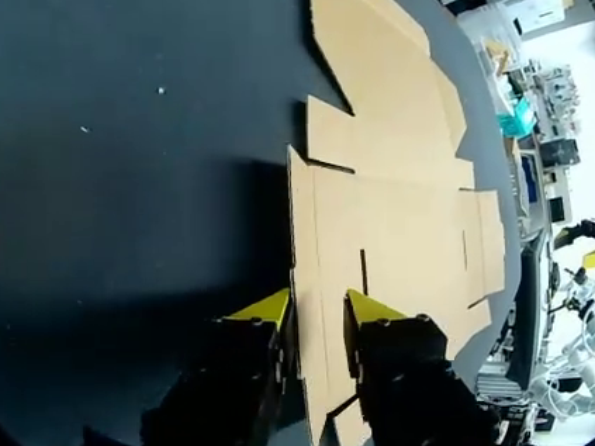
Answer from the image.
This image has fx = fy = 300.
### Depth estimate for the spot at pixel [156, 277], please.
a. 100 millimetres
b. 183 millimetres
a

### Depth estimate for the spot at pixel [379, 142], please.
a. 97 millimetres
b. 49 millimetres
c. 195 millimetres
c

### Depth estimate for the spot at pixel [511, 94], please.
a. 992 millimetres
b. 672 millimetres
a

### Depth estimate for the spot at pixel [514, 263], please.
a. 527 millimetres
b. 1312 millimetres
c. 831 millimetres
a

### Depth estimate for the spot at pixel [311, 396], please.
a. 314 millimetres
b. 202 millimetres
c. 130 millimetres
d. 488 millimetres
c

